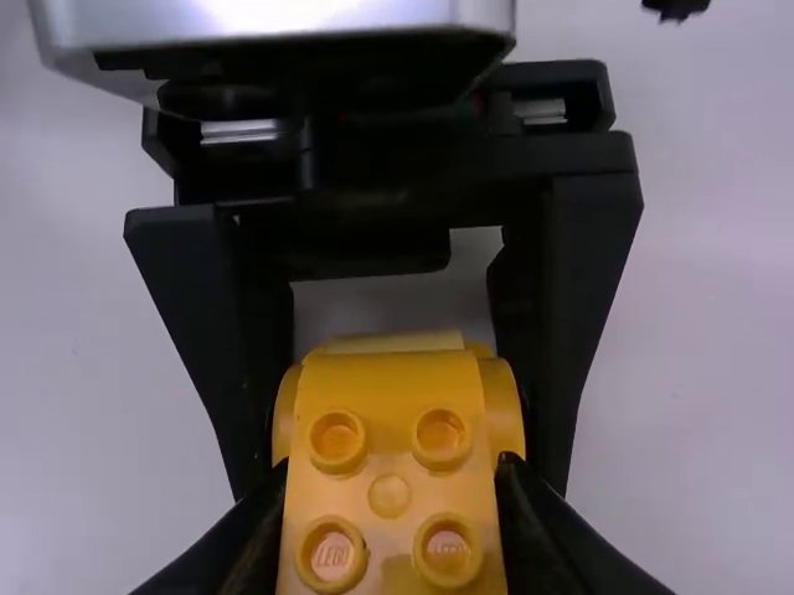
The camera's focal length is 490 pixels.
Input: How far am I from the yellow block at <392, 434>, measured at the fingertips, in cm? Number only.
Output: 1.8
